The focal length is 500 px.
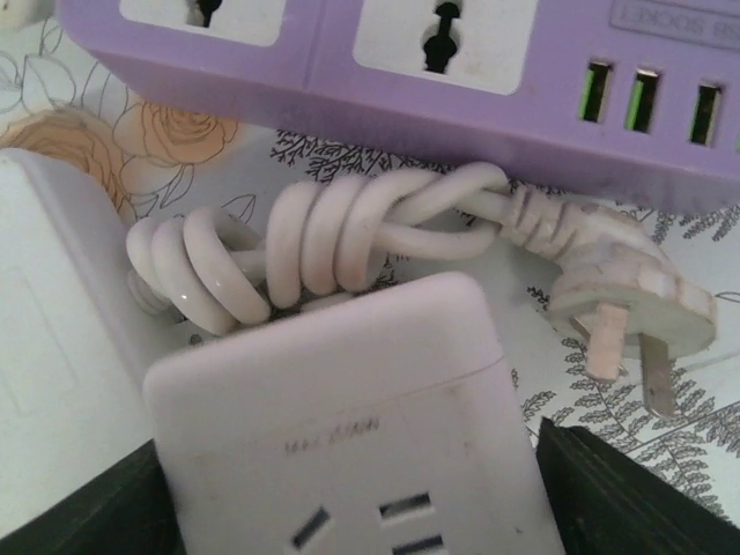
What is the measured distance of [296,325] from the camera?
0.256 feet

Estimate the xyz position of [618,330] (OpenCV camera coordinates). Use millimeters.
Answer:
(55, 12, 110)

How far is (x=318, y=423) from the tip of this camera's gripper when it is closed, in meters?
0.02

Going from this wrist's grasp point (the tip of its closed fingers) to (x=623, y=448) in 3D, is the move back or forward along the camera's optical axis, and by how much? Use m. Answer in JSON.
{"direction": "forward", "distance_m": 0.031}

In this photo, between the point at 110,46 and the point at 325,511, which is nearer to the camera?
the point at 325,511

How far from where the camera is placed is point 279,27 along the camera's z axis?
0.10 meters

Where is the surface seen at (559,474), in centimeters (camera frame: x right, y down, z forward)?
(3.1, 3.3, 8.2)

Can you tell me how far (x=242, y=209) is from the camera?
5.14 inches

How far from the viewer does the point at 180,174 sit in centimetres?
13.1

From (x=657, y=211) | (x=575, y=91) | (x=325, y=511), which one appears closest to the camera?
(x=325, y=511)

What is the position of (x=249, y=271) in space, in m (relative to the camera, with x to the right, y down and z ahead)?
(-0.025, -0.001, 0.103)

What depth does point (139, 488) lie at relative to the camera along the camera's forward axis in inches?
2.89

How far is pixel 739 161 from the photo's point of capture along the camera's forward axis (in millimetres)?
97

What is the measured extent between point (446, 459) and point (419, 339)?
0.02 meters

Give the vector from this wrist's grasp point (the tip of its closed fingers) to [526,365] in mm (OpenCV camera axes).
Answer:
(39, -12, 32)

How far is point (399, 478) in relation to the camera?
0.08m

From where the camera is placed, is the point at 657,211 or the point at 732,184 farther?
the point at 657,211

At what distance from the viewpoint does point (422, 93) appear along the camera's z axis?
9.8 centimetres

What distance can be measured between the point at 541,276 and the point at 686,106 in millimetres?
48

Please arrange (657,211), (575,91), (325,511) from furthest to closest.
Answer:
(657,211) > (575,91) > (325,511)

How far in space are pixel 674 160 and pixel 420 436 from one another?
7.4cm

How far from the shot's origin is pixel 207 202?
131mm

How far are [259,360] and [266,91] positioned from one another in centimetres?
5.9

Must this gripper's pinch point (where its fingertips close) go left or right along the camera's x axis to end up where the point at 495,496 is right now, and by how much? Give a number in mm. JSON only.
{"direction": "right", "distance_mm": 18}

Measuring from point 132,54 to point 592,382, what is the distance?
131mm

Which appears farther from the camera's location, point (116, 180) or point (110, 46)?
point (116, 180)
